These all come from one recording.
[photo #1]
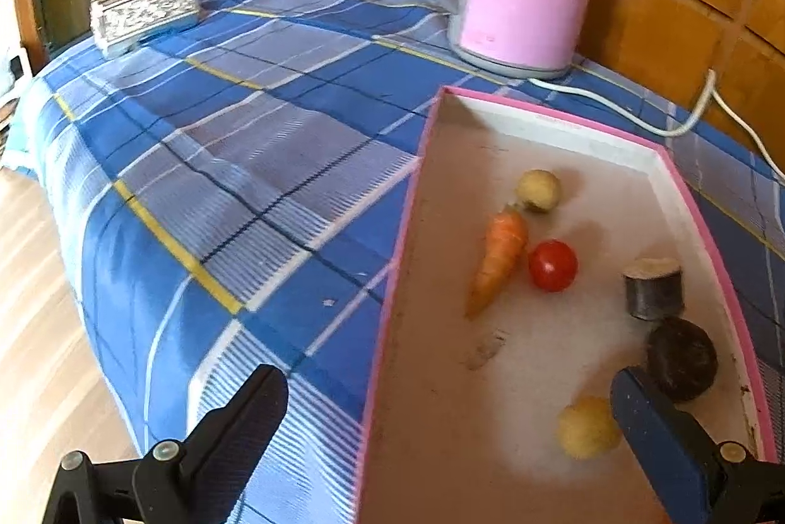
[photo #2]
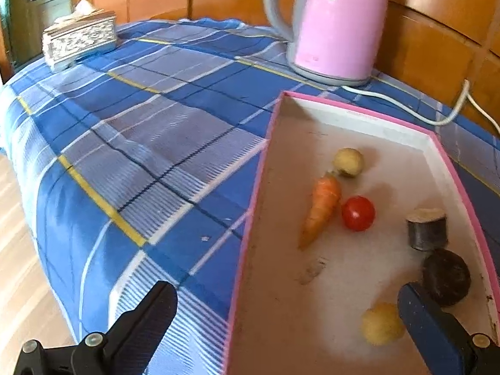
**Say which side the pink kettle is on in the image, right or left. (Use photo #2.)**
right

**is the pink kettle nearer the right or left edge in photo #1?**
right

